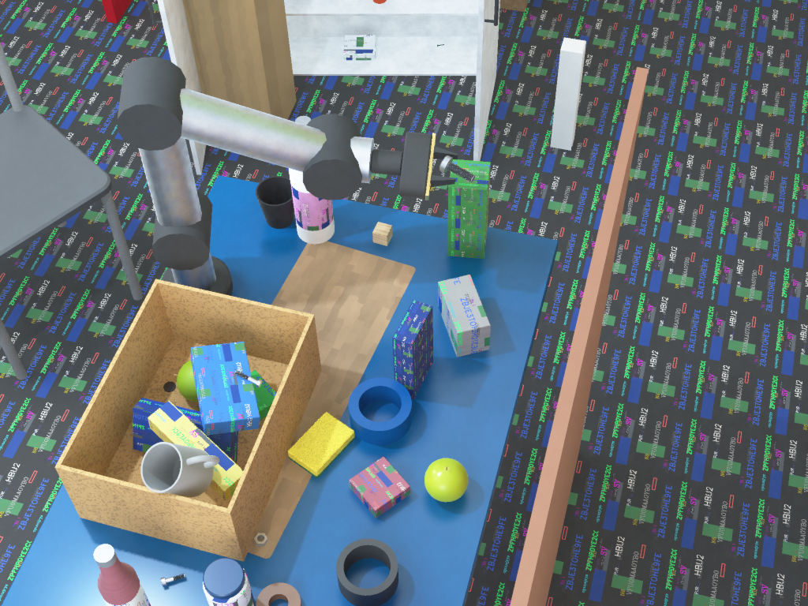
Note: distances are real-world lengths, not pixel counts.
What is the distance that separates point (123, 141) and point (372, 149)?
6.018ft

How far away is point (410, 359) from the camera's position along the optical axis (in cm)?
209.8

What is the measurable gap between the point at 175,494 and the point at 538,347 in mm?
1516

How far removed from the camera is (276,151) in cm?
204.9

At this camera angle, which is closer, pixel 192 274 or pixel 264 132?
pixel 264 132

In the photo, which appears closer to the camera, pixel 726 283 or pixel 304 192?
pixel 304 192

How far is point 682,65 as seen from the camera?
3.911 m

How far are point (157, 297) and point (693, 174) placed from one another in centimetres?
198.4

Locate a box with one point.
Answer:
(413, 346)

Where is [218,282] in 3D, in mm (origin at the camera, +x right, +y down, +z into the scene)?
(-356, -40, 2329)

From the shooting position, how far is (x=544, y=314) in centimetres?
330.7

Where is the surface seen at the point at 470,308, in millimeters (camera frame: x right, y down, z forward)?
(123, 9, 2225)

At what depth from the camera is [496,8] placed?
3159 mm

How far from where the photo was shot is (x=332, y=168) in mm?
2079

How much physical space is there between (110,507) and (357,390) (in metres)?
0.467

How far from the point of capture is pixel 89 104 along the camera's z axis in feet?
12.650

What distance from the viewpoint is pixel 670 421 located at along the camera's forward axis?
308.9cm

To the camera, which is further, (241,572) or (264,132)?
(264,132)
